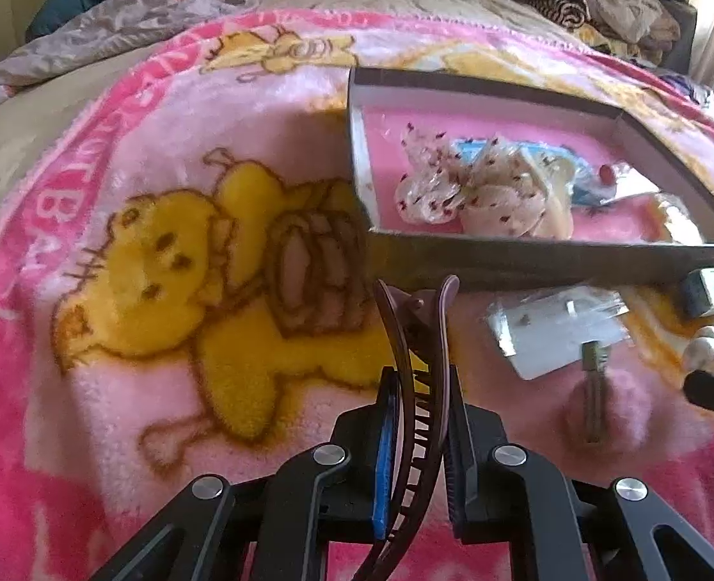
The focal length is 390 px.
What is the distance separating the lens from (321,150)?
0.277 metres

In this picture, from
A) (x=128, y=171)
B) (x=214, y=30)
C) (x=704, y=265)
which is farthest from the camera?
(x=214, y=30)

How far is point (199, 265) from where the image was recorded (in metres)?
0.200

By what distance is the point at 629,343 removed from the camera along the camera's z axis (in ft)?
0.593

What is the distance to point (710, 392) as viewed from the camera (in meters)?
0.123

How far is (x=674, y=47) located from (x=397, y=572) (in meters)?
2.148

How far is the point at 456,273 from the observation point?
0.585 ft

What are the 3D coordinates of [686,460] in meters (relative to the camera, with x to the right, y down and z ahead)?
(0.168, 0.092, 0.138)

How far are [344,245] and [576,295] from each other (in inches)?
5.01

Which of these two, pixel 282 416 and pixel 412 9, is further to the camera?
pixel 412 9

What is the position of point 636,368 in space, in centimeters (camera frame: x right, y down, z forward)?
(14.9, 4.3, 17.2)

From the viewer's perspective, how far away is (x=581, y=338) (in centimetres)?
16.6

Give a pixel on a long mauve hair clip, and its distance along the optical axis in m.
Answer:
(418, 325), 0.109 m

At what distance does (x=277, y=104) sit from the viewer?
1.061 ft

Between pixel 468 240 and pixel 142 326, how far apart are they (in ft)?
0.514

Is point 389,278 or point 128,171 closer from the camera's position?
point 389,278

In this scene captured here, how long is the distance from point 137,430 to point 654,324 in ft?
0.909

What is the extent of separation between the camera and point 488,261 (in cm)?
17.2
